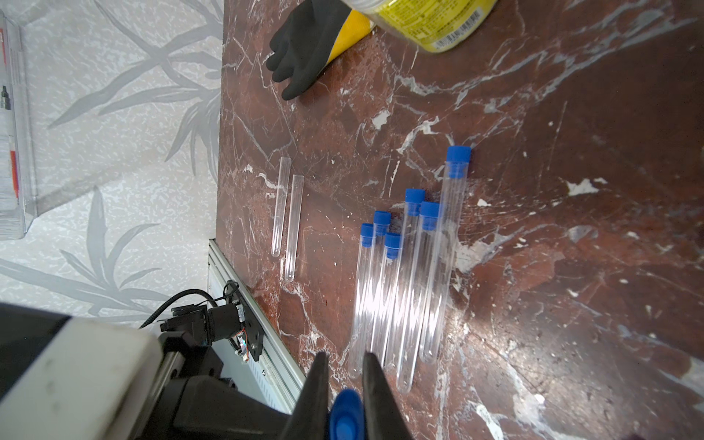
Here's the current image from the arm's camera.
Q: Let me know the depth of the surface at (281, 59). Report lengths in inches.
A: 13
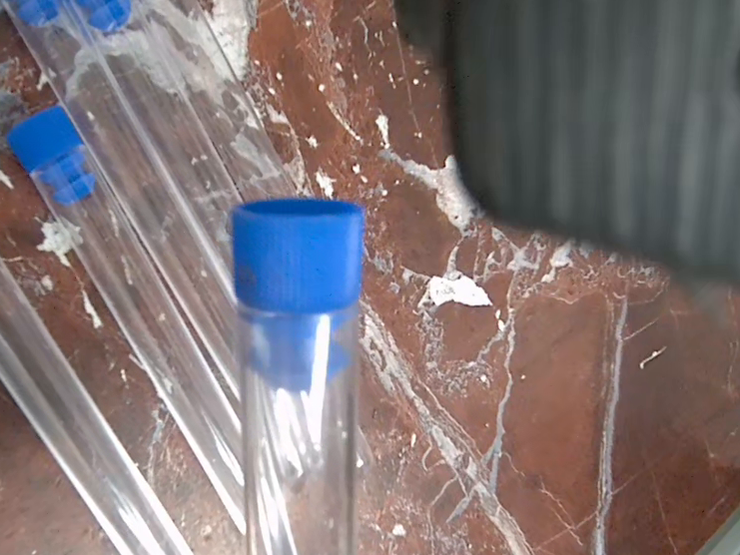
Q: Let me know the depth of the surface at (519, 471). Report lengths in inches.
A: 10
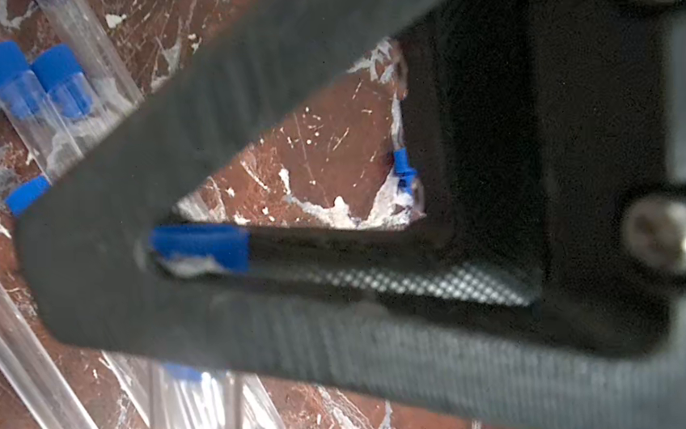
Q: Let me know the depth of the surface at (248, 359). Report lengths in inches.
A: 2
